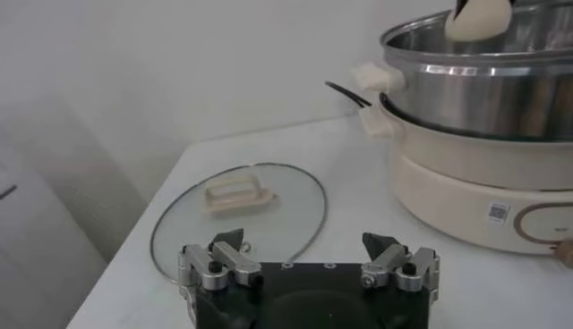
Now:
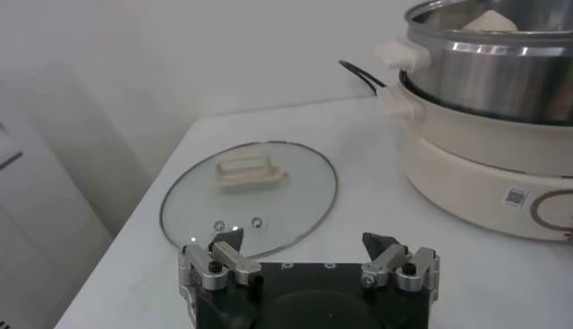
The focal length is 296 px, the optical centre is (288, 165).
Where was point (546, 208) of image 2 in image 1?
[529, 222]
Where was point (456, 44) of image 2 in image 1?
[428, 66]
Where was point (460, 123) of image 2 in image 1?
[439, 142]
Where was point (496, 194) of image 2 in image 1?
[479, 210]
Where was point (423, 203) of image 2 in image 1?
[413, 220]
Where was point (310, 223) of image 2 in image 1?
[300, 245]
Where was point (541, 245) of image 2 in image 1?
[530, 259]
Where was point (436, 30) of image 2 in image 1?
[409, 54]
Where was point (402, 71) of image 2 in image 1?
[381, 93]
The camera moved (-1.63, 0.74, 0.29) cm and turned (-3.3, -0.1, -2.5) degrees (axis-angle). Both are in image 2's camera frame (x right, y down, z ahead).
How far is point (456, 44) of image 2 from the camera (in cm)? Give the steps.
Same point in image 1: (428, 66)
Lens distortion: small
Without the rotation = (428, 66) rotated by (3.3, 0.1, 2.5) degrees = (436, 53)
Shift in x = 436 − 456 = -20 px
Pixels from centre = 436 − 288 = 148 px
Depth = (focal length × move right − pixels from centre × move ahead) ÷ shift = (296 × (-1.63) − 148 × 0.29) ÷ (-20) = (-482.48 − 42.92) ÷ (-20) = -525.4 ÷ (-20) = 26.3 cm
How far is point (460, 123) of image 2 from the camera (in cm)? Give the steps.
Same point in image 1: (439, 142)
Lens distortion: small
Without the rotation = (439, 142) rotated by (3.3, 0.1, 2.5) degrees = (442, 131)
Shift in x = 442 − 460 = -18 px
Pixels from centre = 442 − 288 = 154 px
Depth = (focal length × move right − pixels from centre × move ahead) ÷ shift = (296 × (-1.63) − 154 × 0.29) ÷ (-18) = (-482.48 − 44.66) ÷ (-18) = -527.14 ÷ (-18) = 29.3 cm
